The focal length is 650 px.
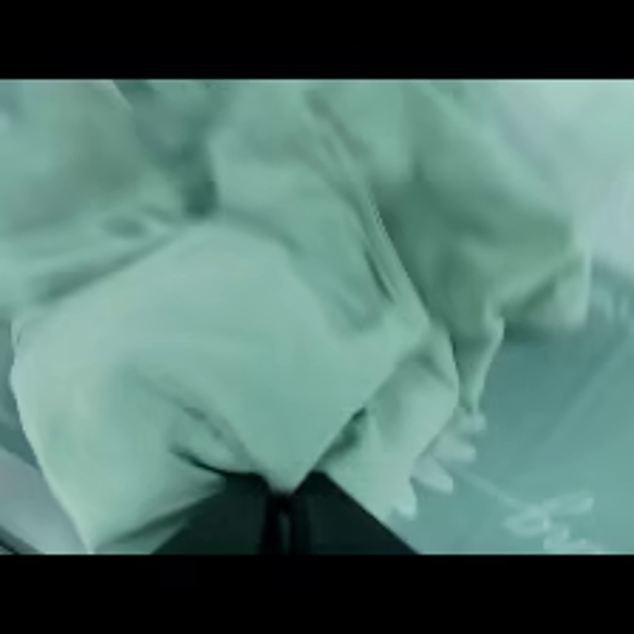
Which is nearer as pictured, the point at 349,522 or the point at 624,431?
the point at 349,522

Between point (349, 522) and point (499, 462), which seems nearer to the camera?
point (349, 522)

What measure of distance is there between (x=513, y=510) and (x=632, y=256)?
0.14m

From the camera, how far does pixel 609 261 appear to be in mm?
311

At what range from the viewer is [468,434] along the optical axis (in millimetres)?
343

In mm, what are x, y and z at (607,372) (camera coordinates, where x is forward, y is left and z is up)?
(324, -165, -10)

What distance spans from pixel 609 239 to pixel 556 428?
0.10 meters

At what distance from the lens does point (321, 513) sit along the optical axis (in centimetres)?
15.2

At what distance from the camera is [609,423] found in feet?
1.08

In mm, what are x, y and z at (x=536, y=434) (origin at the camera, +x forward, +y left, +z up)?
(337, -136, -43)

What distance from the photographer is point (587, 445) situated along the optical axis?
1.095 ft

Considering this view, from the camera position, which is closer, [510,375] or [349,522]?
[349,522]

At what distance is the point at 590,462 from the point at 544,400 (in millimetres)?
40

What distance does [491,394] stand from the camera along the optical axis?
336 millimetres

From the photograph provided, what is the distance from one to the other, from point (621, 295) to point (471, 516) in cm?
13.7

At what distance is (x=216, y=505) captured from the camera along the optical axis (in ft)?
0.51

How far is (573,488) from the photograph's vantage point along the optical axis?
13.36 inches

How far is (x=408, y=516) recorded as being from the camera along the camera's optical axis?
36.1cm

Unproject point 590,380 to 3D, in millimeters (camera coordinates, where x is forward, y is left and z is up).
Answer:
(326, -158, -14)

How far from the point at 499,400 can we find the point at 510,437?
0.02m

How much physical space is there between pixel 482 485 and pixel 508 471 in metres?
0.01
